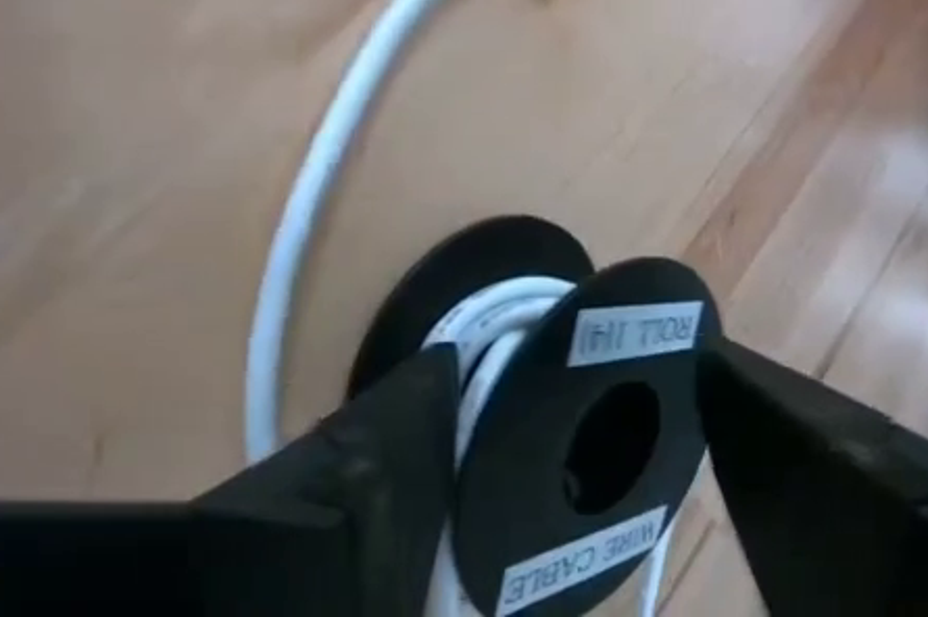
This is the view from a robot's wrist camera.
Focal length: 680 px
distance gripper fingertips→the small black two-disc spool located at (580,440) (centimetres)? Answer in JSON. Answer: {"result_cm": 1.7}
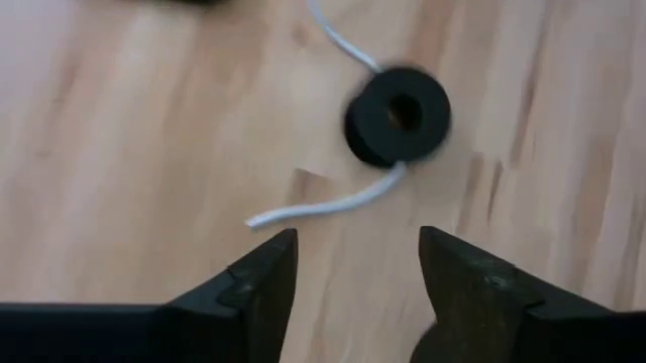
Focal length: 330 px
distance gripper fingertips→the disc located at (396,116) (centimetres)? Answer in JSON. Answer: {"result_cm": 13.2}
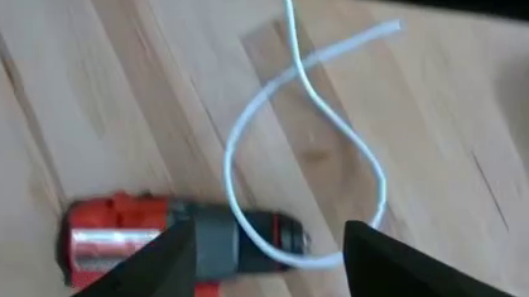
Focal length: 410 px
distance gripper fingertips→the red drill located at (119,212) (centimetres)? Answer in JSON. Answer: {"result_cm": 15.9}
